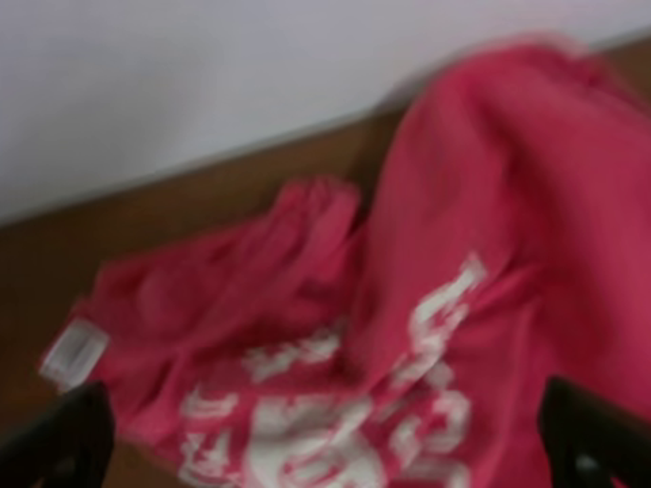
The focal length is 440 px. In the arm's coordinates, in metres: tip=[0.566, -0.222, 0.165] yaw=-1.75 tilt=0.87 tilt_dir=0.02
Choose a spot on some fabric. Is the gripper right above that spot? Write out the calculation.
Fabric: at (335, 351)
Spot straight below the gripper: (390, 417)
Error right in the picture ≈ -0.026 m
Error up in the picture ≈ 0.033 m
Picture right, in the arm's axes = (cos(yaw), sin(yaw)) = (cos(-1.75), sin(-1.75)) = (-0.178, -0.984)
Picture up, in the arm's axes = (-sin(yaw), cos(yaw)) = (0.984, -0.178)
Move = error right × picture right + error up × picture up = -0.026 × (-0.178, -0.984) + 0.033 × (0.984, -0.178) = (0.037, 0.020) m
Target = tip + move = (0.566, -0.222) + (0.037, 0.020) = (0.603, -0.202) m
Distance to move = √(0.037² + 0.020²) = 0.042 m
Lined up (within 0.02 m)? 0.042 ≥ 0.02, so no
